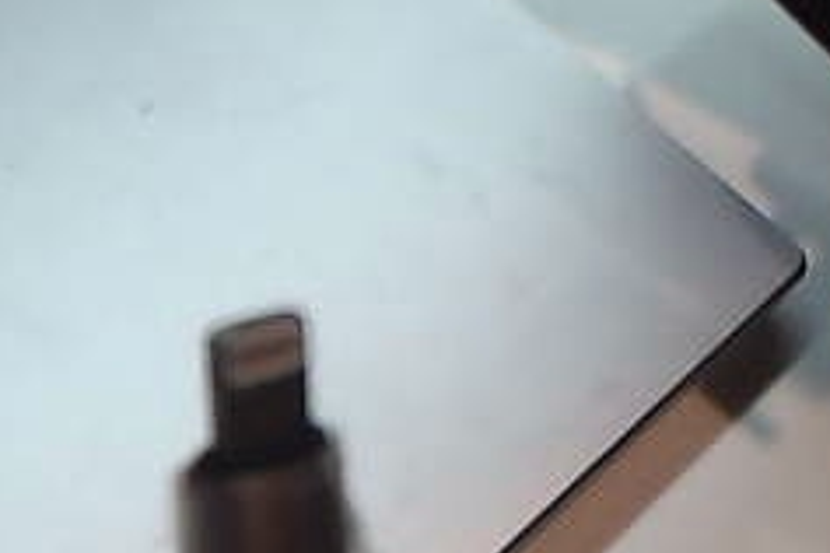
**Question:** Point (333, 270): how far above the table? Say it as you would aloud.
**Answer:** Two centimetres

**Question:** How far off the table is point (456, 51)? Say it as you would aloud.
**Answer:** Two centimetres

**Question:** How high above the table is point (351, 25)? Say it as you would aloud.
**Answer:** Two centimetres

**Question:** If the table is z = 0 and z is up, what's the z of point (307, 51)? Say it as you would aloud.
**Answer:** Two centimetres

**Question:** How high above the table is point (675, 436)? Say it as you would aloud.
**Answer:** Zero centimetres

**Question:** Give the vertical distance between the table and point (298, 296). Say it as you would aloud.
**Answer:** Two centimetres

